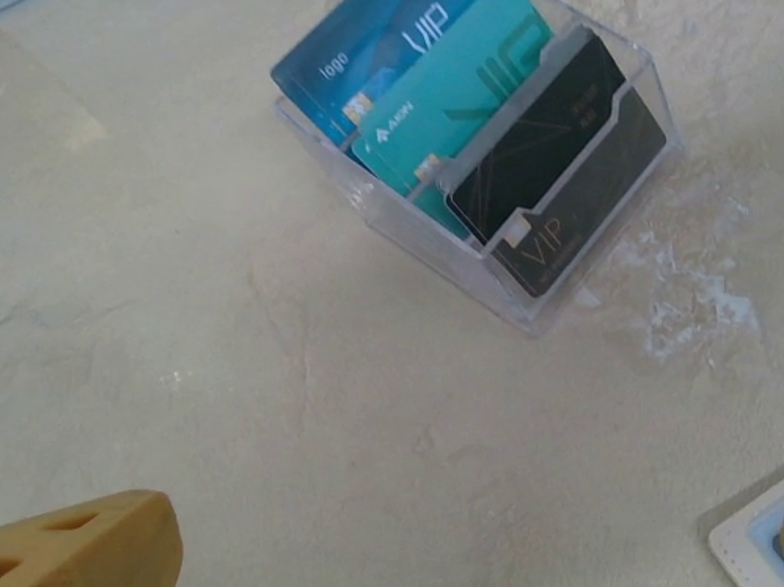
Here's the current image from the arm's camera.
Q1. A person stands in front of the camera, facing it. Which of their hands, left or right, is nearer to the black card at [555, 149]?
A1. left

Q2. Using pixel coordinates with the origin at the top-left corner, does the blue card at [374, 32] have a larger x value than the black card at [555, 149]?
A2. no

